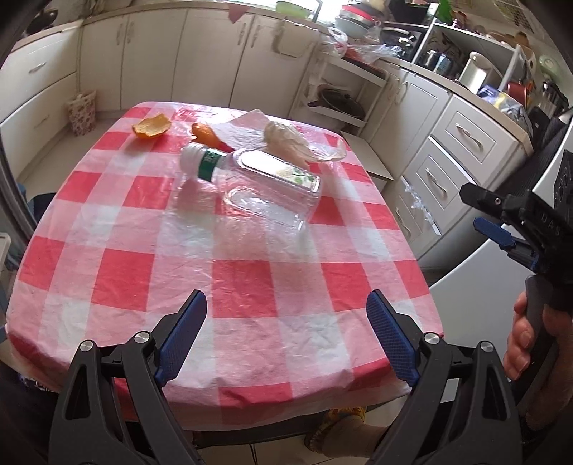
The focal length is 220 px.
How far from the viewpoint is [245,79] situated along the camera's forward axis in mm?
1004

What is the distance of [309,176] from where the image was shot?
0.738ft

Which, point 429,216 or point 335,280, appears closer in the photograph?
point 335,280

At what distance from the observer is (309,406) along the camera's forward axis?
0.143 m

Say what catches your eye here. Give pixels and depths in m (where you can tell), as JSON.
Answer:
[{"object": "empty clear plastic bottle", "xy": [251, 182]}, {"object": "crumpled plastic bag", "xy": [290, 141], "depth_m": 0.284}, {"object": "red-and-white checked table", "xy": [229, 272], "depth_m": 0.189}]

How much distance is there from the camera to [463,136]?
516 millimetres

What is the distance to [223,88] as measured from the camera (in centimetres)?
102.3

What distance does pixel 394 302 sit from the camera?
0.711 feet

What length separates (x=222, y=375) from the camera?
128 millimetres

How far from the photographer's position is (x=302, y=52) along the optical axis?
83.4cm

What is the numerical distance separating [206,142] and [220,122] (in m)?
0.127

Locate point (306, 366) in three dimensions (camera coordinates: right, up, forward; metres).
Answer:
(0.017, -0.105, 0.150)

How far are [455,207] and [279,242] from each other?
2.211 feet

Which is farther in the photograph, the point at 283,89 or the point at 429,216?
the point at 283,89

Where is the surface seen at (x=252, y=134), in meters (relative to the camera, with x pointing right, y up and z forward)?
(-0.052, 0.157, 0.327)

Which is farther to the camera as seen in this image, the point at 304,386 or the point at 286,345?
the point at 286,345

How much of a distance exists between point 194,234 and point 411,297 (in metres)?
0.253

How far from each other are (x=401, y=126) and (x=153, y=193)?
100.6cm
